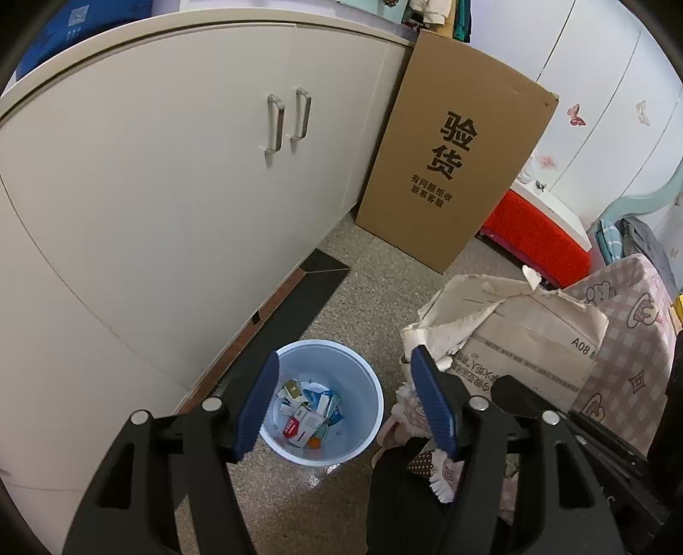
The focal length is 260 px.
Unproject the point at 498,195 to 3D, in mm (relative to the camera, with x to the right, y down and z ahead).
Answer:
(505, -292, 715)

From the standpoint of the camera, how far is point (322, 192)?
2.252 ft

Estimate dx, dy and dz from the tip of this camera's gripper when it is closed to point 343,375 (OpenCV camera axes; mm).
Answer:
(-1, 173, 448)

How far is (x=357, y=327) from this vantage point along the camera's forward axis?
33.12 inches

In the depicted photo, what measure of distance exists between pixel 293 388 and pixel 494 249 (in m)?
1.212

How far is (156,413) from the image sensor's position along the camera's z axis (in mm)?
423

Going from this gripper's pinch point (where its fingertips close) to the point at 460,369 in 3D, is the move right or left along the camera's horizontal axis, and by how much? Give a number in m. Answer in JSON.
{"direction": "right", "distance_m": 0.076}

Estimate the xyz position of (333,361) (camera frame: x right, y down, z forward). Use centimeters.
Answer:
(-2.2, 16.6, 55.1)

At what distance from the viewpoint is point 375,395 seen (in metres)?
0.478

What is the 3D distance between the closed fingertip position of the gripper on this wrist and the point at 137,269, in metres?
0.292

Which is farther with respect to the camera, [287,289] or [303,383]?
[287,289]

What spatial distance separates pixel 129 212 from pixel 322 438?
64.6 centimetres

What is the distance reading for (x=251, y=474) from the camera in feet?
1.730

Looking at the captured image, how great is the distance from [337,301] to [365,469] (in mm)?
542

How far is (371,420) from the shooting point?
0.467 metres

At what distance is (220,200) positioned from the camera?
13.61 inches

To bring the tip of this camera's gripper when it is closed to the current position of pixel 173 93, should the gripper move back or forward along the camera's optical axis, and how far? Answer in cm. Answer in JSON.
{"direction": "forward", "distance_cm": 3.6}

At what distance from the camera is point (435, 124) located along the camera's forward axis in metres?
0.651

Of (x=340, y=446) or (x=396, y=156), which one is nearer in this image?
(x=340, y=446)

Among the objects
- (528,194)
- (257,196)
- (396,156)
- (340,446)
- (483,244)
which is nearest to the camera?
(257,196)

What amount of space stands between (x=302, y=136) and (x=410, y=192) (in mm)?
563

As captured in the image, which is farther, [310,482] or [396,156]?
[396,156]

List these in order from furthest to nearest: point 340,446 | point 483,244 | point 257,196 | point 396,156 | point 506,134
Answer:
point 483,244
point 396,156
point 506,134
point 340,446
point 257,196

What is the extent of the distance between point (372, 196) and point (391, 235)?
0.181 m

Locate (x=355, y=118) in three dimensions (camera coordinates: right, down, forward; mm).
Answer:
(31, -425, 573)

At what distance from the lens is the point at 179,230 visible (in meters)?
0.298

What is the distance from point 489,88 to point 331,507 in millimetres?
1220
